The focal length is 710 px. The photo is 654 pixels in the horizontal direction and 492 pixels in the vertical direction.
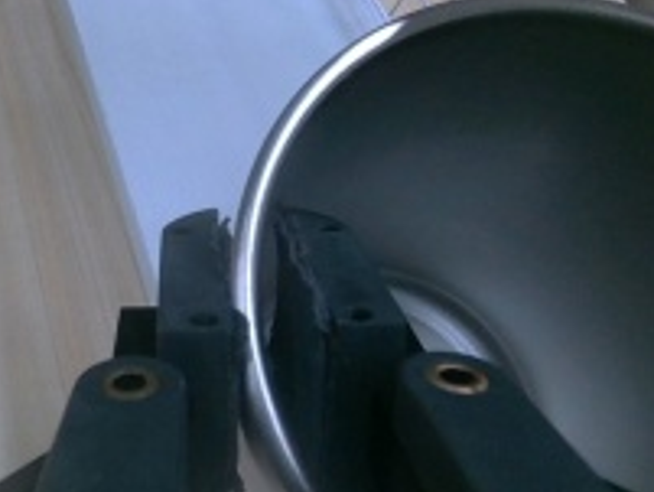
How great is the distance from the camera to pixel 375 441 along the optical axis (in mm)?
83

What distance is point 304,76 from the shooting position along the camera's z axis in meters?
0.289

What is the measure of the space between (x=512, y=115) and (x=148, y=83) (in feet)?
0.450

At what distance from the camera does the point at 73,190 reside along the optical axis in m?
0.227

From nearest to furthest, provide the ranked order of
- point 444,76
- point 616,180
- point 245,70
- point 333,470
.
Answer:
point 333,470, point 444,76, point 616,180, point 245,70

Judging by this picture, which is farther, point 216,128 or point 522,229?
point 216,128

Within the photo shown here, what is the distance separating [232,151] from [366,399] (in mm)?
180

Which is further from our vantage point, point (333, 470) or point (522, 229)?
point (522, 229)

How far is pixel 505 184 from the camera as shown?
179mm

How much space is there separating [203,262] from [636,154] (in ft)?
0.365

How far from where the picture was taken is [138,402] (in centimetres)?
6.5

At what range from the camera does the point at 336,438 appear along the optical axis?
0.083 metres

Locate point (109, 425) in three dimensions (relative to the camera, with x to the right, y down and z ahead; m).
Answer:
(-0.020, 0.016, 0.062)

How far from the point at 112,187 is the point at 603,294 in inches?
5.93

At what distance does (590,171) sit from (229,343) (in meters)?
0.123

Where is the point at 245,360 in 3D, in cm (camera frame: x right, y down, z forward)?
(-1.0, 1.4, 8.5)

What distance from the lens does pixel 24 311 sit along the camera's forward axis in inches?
7.76

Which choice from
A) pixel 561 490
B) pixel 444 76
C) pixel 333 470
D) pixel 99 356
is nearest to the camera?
pixel 561 490

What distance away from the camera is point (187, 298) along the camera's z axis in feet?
0.273

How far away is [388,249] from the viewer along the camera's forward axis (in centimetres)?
18.6

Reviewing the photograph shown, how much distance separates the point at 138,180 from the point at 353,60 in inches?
4.99

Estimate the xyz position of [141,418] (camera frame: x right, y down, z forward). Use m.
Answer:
(-0.017, 0.016, 0.063)

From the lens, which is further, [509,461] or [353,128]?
[353,128]
